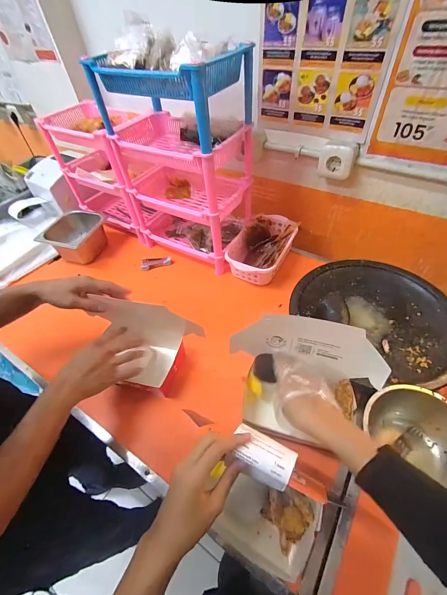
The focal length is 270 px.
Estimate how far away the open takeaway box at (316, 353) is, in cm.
47.4
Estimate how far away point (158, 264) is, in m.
0.822
